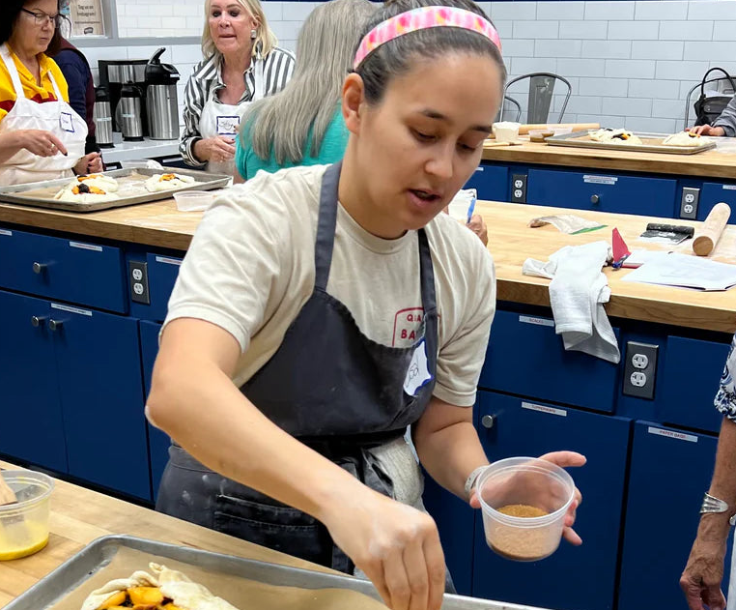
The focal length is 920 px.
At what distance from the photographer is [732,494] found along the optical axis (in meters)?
1.61

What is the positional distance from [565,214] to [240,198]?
2.27 m

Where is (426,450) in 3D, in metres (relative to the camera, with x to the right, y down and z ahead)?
(0.10, 0.25, 1.58)

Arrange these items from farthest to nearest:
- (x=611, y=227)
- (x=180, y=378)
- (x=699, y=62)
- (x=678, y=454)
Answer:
(x=699, y=62) → (x=611, y=227) → (x=678, y=454) → (x=180, y=378)

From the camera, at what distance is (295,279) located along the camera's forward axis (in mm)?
1323

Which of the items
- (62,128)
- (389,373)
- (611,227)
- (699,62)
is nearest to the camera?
(389,373)

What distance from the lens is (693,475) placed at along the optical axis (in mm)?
2311

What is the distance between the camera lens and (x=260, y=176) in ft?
4.60

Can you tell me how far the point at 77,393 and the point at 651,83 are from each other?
5.15 meters

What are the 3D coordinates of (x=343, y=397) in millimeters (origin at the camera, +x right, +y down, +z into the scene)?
(-38, 142, 1407)

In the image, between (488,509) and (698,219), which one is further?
(698,219)

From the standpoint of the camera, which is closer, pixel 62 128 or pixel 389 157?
pixel 389 157

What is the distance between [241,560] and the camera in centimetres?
126

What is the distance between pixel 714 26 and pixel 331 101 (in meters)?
4.90

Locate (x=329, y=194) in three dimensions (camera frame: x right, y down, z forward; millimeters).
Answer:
(-56, -161, 1355)

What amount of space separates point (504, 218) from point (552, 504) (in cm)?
219

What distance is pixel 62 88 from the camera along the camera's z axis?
415cm

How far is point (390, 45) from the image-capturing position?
48.7 inches

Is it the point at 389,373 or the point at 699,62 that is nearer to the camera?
the point at 389,373

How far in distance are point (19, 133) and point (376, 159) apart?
2877 mm

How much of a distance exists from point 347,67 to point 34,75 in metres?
1.96

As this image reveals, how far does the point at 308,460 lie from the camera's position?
1.02m

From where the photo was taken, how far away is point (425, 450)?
5.19ft
